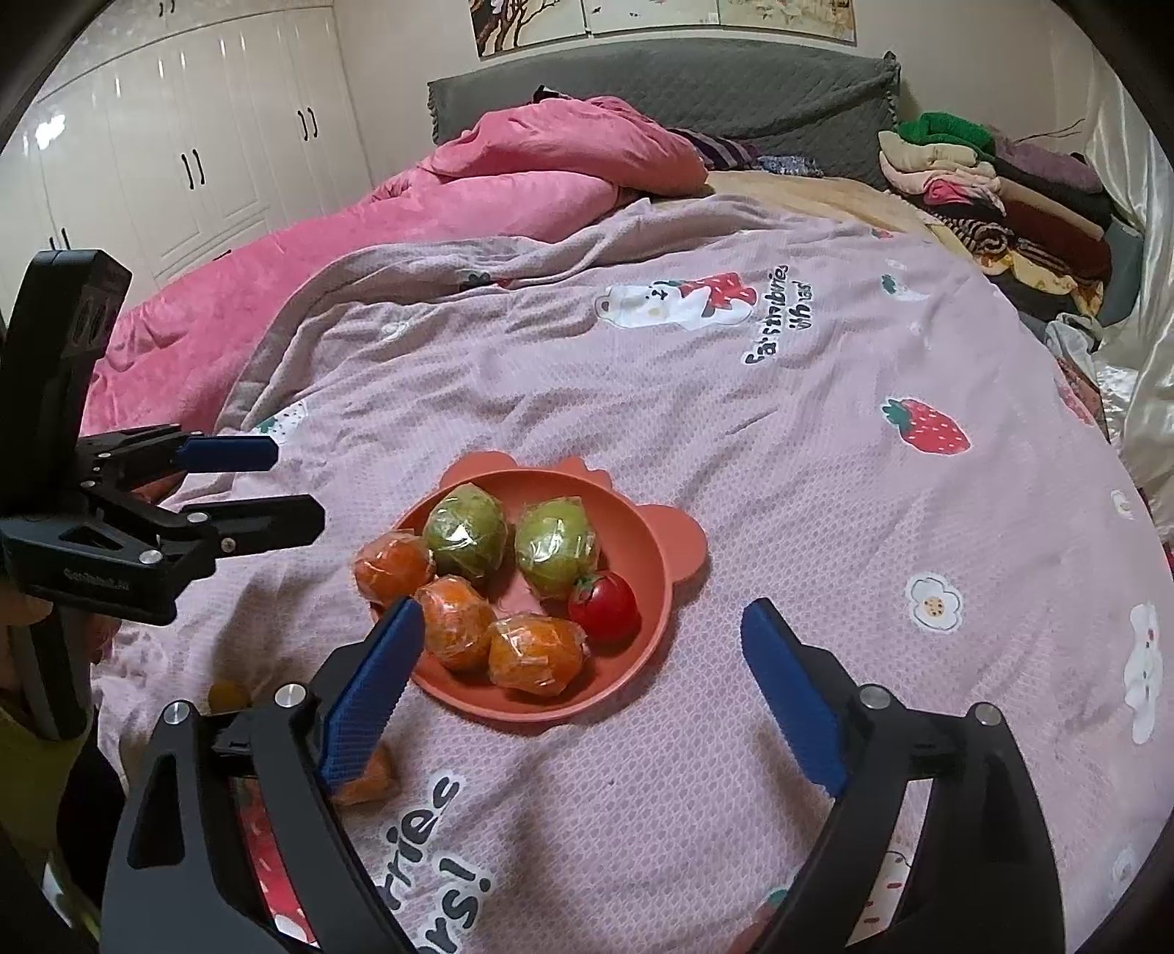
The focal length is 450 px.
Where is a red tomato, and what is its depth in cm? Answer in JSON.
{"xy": [601, 604], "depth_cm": 18.4}
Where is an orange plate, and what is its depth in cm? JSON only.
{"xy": [654, 544], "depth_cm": 20.7}
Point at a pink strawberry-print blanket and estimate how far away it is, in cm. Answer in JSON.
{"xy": [882, 459], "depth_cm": 23.2}
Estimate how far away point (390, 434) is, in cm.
30.4
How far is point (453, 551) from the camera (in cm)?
21.1
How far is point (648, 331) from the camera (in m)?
0.365
